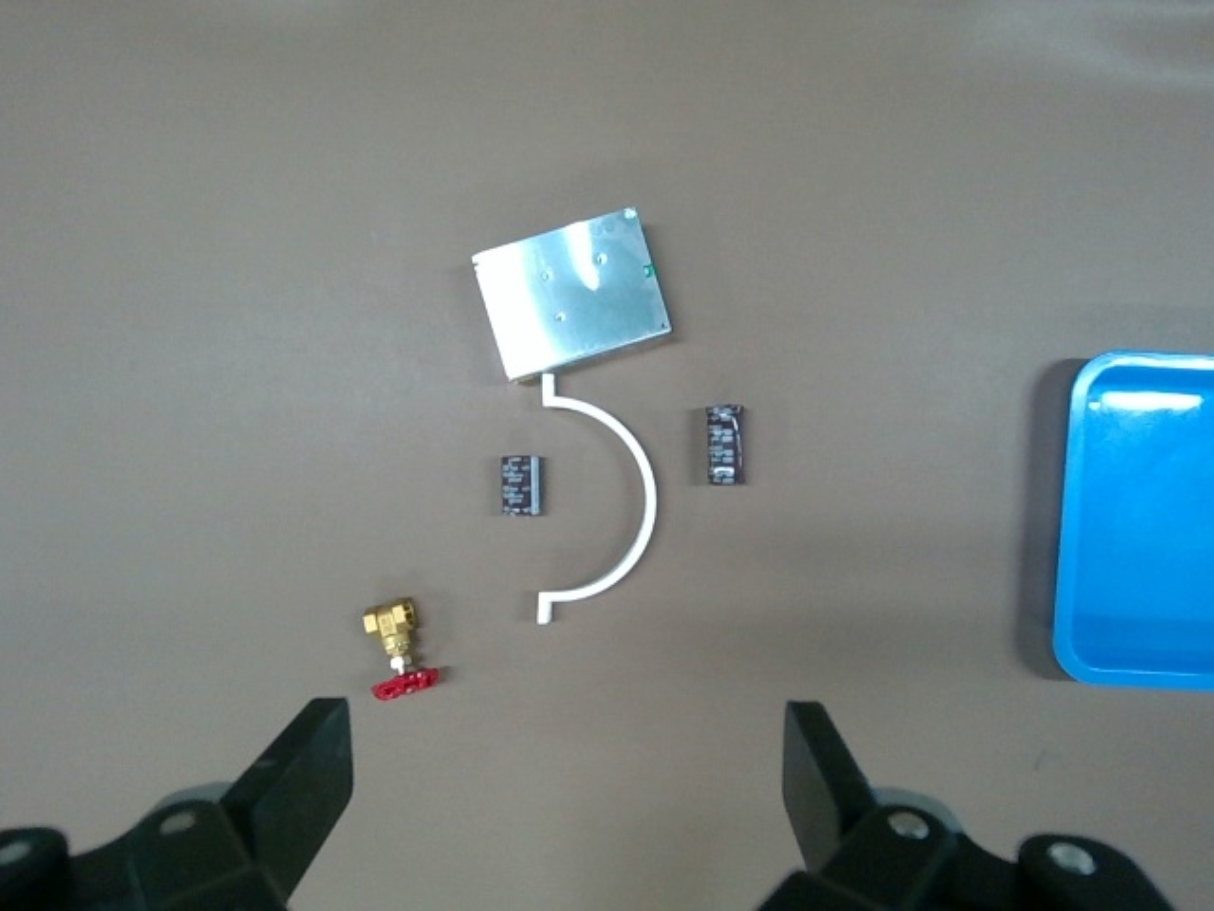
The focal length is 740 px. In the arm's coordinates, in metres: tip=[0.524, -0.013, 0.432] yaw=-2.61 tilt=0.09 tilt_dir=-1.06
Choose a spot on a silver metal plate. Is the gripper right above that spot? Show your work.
Silver metal plate: pixel (571, 295)
Spot straight below the gripper: (601, 539)
Gap right in the picture ≈ -0.017 m
Gap up in the picture ≈ 0.190 m
Picture right, in the arm's axes = (cos(yaw), sin(yaw)) = (cos(-2.61), sin(-2.61)) = (-0.862, -0.507)
Picture up, in the arm's axes = (-sin(yaw), cos(yaw)) = (0.507, -0.862)
Move = gap right · picture right + gap up · picture up = -0.017 · (-0.862, -0.507) + 0.190 · (0.507, -0.862) = (0.111, -0.155) m
Target = tip + move = (0.524, -0.013) + (0.111, -0.155) = (0.635, -0.168) m
Length of the move = √(0.111² + (-0.155)²) = 0.191 m
Lined up (within 0.02 m)? 0.191 ≥ 0.02, so no
